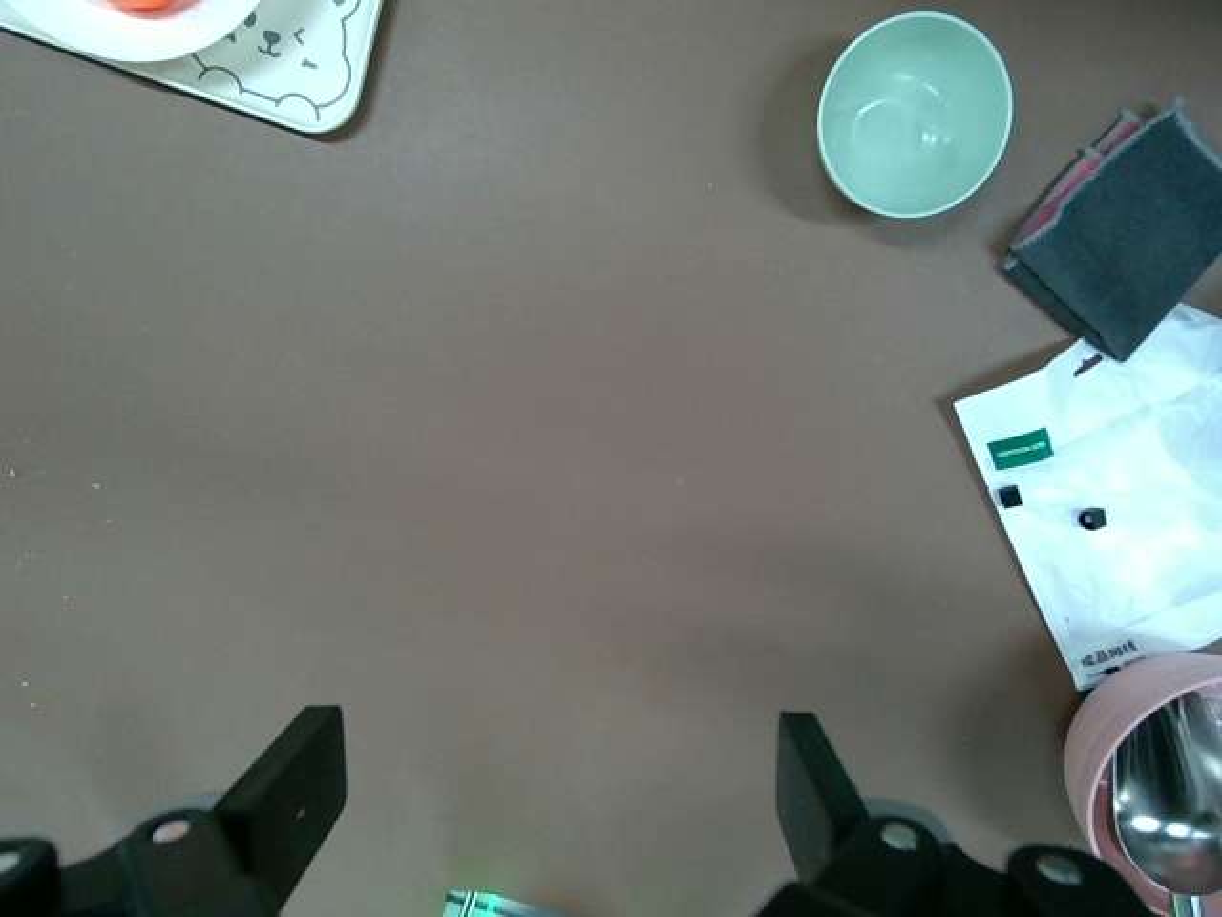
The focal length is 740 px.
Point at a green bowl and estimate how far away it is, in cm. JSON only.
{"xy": [919, 96], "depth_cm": 48.8}
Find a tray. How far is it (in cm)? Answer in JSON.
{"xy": [291, 67], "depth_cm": 50.9}
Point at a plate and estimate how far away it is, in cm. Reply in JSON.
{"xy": [197, 33], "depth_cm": 50.5}
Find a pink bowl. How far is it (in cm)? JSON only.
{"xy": [1138, 688], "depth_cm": 52.8}
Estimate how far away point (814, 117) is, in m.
0.508
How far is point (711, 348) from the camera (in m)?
0.544
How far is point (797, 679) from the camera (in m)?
0.597
